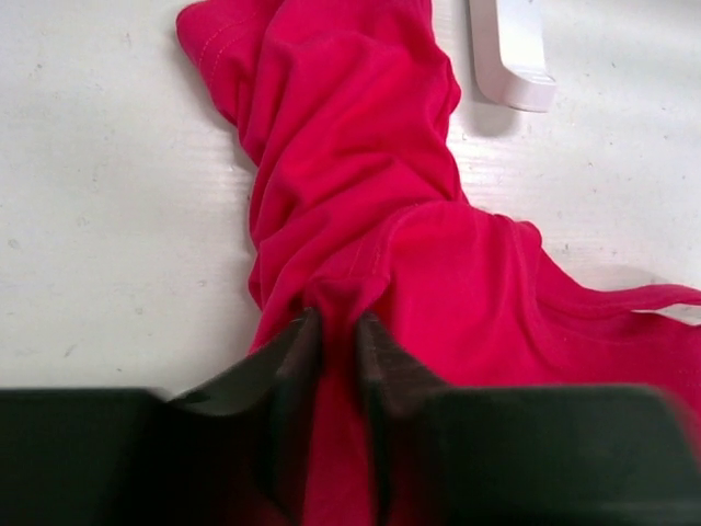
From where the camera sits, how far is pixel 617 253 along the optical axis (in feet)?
0.811

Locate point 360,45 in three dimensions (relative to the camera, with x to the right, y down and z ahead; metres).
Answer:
(0.003, -0.091, 0.174)

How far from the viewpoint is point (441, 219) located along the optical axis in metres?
0.170

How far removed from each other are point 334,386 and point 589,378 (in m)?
0.127

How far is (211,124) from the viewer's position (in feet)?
0.592

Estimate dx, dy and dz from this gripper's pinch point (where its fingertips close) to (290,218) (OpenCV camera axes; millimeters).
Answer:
(-18, -35, 13)

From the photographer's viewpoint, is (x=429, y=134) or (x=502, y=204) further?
(x=502, y=204)

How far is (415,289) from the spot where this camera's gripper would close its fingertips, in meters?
0.031

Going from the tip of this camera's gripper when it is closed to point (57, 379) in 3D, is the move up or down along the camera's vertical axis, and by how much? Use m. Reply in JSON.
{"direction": "down", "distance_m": 0.026}

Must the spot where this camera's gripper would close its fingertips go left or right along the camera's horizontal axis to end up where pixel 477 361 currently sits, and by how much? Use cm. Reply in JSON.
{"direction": "right", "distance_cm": 5.6}

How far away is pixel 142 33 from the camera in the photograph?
17.3 centimetres

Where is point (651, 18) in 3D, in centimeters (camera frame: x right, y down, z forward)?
(18.1, -15.3, 25.9)

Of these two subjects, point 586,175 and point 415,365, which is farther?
point 586,175

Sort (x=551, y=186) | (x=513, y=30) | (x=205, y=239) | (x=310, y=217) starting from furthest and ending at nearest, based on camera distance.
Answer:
(x=551, y=186) > (x=513, y=30) > (x=205, y=239) > (x=310, y=217)

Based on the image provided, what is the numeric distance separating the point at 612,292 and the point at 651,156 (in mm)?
94

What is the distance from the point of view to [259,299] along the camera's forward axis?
17.7cm

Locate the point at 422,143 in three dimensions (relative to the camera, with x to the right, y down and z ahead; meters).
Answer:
(0.029, -0.053, 0.181)

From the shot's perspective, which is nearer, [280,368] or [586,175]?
[280,368]

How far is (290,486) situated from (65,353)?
129 mm

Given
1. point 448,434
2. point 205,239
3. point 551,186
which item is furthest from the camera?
point 551,186

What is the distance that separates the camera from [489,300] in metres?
0.179

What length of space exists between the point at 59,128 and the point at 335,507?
17.3cm

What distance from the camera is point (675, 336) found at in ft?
0.656

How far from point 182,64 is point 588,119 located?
216 millimetres

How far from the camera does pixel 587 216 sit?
0.241 m

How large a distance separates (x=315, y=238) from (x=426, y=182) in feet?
0.190

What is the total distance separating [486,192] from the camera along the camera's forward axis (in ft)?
0.725
